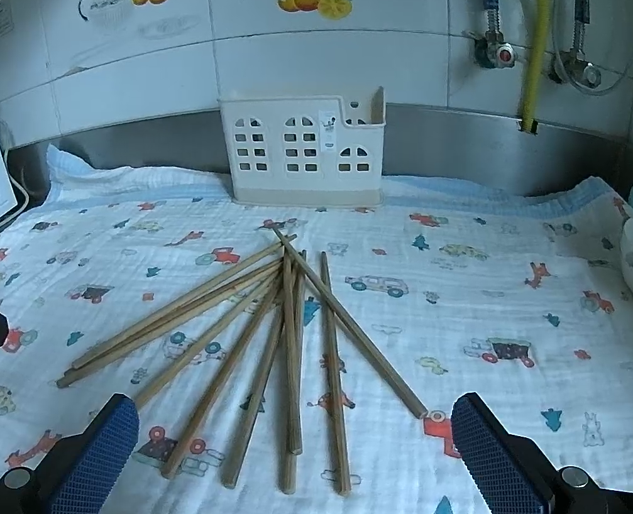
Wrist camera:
distance from the white holder at pixel <302, 153> to the fanned chopsticks at pixel <285, 338>, in cm? A rough figure will do.
24 cm
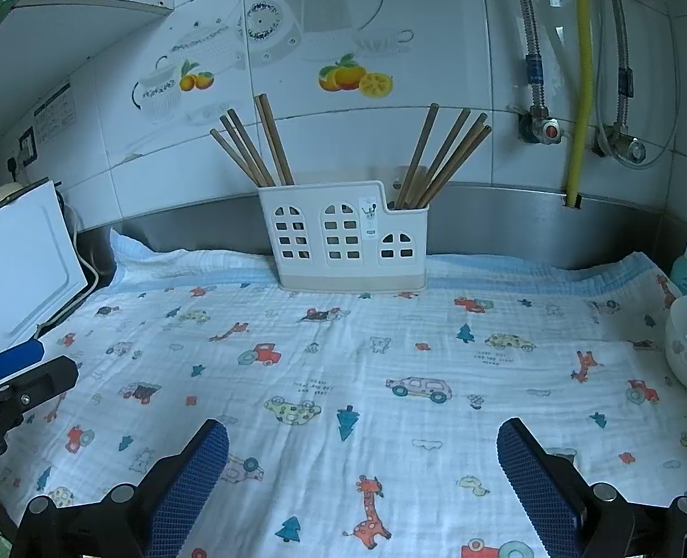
distance from the spot at <152, 362> to the spot at <231, 192>, in cm? A rough figure will do.
30 cm
